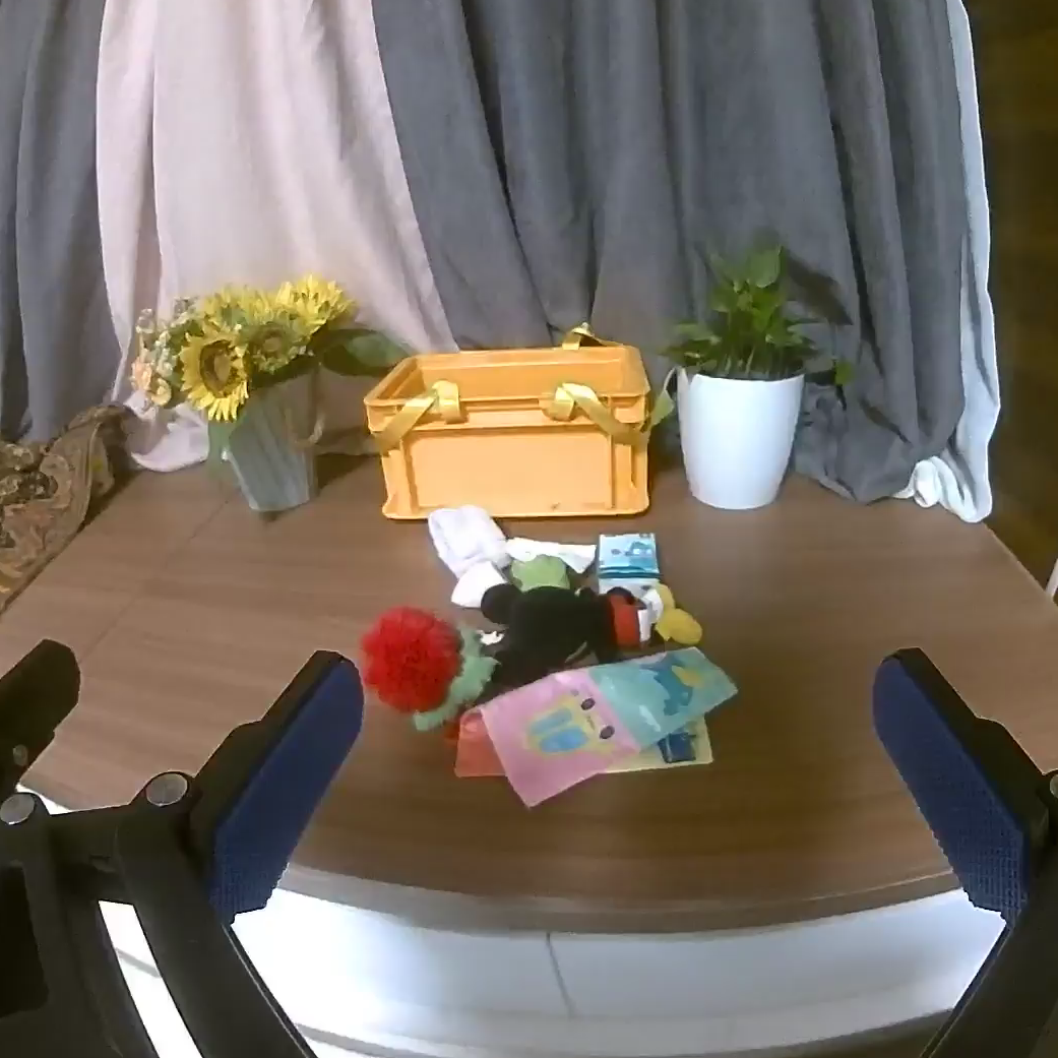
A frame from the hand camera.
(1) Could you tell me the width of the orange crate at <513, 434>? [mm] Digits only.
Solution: 285
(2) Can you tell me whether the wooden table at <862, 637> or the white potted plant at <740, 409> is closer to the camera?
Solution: wooden table
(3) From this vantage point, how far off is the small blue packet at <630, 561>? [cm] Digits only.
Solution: 54.6
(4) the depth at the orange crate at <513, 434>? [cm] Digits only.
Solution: 62.3
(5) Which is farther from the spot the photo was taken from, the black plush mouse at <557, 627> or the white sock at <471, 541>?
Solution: white sock
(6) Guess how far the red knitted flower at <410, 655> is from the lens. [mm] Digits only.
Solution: 401
